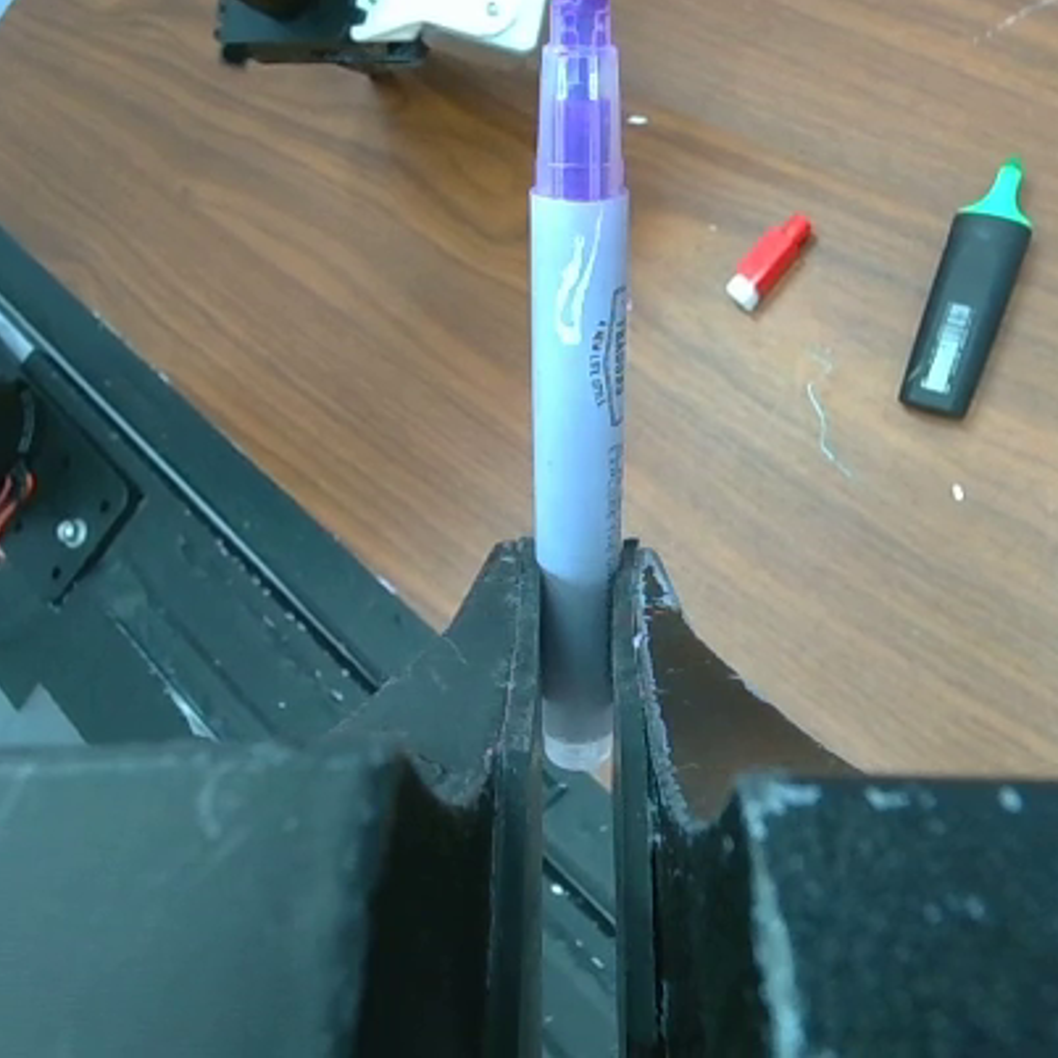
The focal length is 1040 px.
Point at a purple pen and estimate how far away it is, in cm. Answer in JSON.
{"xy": [577, 217], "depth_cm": 11.2}
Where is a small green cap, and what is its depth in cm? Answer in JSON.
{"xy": [998, 203], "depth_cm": 37.0}
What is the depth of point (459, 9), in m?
0.371
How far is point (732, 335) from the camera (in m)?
0.411
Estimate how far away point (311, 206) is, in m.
0.515
